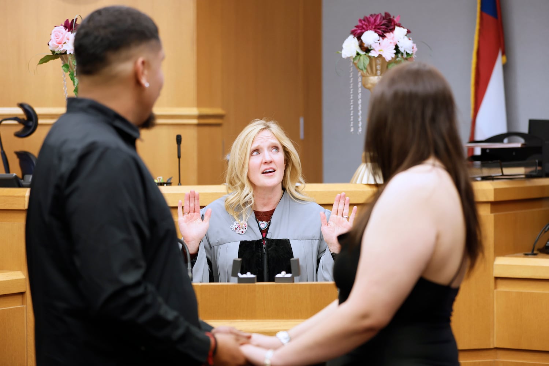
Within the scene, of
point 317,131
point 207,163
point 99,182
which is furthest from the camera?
point 317,131

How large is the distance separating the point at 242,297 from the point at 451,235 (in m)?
1.75

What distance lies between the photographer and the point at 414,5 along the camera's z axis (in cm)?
1106

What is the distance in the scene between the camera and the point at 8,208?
5.61m

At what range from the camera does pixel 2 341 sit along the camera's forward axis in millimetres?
5437

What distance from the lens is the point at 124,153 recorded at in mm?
2334

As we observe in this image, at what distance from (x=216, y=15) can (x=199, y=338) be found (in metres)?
7.02

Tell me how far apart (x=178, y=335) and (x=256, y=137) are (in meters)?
3.47

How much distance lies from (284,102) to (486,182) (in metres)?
4.96

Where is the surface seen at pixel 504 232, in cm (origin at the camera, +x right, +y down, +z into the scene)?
(114, 24, 596)

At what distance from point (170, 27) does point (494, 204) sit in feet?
12.3

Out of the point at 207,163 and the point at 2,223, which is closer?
the point at 2,223

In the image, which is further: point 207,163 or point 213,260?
point 207,163

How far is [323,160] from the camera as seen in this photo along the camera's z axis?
1183 cm

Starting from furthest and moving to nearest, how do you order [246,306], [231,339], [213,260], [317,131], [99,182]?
[317,131]
[213,260]
[246,306]
[231,339]
[99,182]

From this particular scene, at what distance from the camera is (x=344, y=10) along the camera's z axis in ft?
38.2

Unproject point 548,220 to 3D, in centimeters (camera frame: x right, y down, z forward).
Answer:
(145, 20, 639)

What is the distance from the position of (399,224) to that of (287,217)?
10.3 ft

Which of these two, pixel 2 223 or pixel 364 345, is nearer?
pixel 364 345

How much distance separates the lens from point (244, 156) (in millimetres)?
5742

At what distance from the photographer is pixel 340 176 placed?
38.7 ft

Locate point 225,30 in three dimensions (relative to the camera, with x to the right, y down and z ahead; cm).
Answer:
(-38, -120, 946)

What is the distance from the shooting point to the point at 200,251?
17.3 feet
